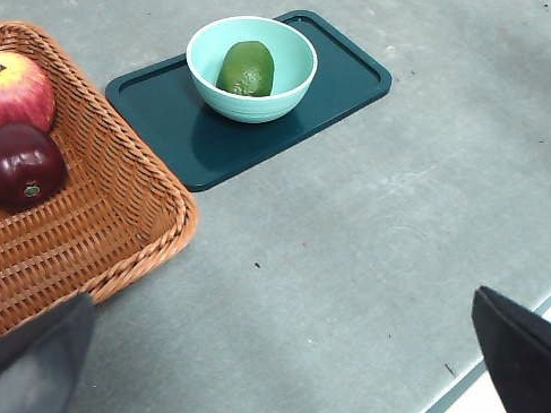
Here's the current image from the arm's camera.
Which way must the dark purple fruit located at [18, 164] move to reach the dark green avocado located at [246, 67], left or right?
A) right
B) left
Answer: A)
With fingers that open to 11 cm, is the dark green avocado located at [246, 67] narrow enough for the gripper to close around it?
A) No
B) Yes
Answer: B)
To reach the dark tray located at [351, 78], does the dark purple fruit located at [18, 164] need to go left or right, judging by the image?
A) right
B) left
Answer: A)
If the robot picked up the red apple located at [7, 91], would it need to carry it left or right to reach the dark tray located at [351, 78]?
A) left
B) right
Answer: B)
